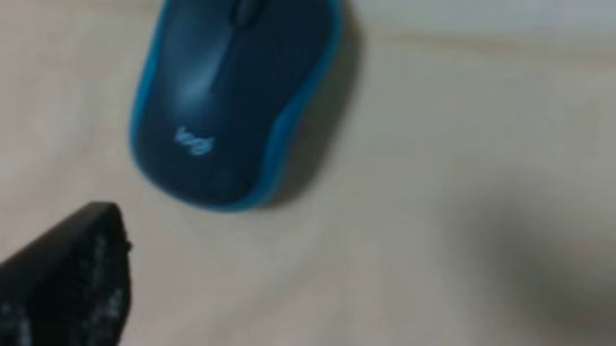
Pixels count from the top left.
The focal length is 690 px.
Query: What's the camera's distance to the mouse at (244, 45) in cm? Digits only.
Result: 22.2
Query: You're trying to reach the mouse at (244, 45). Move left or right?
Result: left
